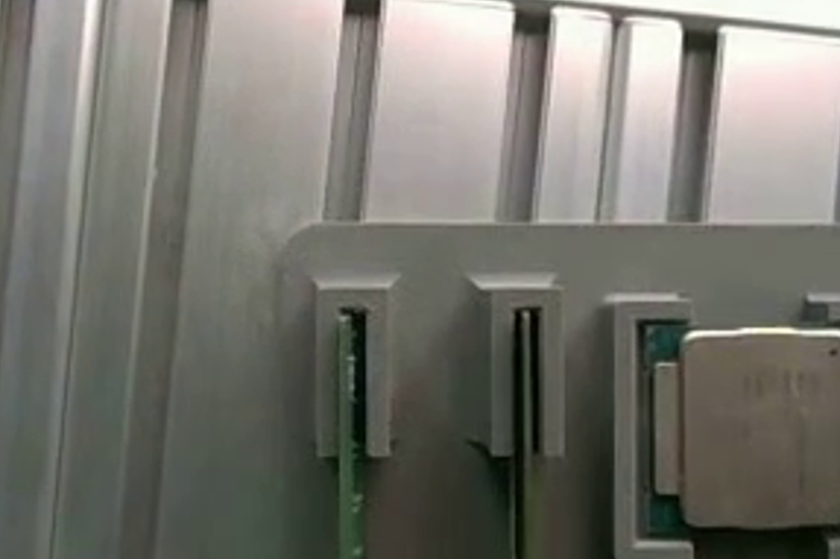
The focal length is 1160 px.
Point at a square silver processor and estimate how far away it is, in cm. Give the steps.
Location: (765, 411)
Opposite edges: (765, 329), (765, 528)
Apparent span = 528 − 329 = 199 px
Real span ≈ 4.3 cm
Distance from the camera = focal length × real span ÷ apparent span = 1160 × 4.3 ÷ 199 = 25.1 cm
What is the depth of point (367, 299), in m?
0.239
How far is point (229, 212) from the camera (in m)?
0.264
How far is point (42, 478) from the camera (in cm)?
26.2
